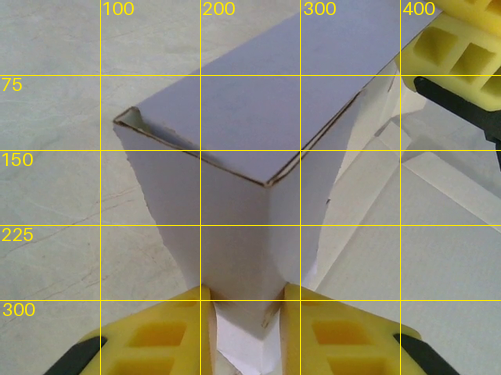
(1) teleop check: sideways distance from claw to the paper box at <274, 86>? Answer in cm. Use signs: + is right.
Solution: +0.5
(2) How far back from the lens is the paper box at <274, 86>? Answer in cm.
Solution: 6.2
